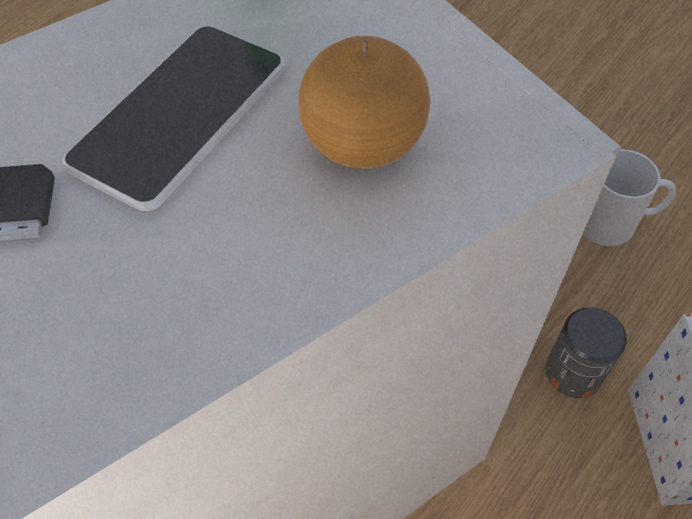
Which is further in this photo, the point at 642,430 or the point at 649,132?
the point at 649,132

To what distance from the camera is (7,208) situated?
1.430 ft

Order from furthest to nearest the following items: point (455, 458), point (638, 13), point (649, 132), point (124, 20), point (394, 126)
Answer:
point (638, 13) → point (649, 132) → point (455, 458) → point (124, 20) → point (394, 126)

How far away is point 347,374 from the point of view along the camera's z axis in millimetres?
461

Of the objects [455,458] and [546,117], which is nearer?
[546,117]

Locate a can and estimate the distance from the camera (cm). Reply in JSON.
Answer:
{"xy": [586, 352], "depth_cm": 88.6}

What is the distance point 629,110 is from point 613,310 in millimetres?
391

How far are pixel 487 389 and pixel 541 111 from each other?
0.29 metres

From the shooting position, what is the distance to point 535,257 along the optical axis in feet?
1.68

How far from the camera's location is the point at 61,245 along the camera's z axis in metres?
0.43

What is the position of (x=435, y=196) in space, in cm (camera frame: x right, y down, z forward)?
(5.3, -3.7, 45.1)

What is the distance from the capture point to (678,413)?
33.02 inches

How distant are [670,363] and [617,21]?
30.29 inches

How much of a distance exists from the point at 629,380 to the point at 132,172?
75.6 cm

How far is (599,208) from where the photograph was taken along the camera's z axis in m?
1.05

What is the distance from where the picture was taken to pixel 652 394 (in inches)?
35.55

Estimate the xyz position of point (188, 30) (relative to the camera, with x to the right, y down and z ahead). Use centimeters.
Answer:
(-11.1, -16.1, 53.5)

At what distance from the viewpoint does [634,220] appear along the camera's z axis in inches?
41.60
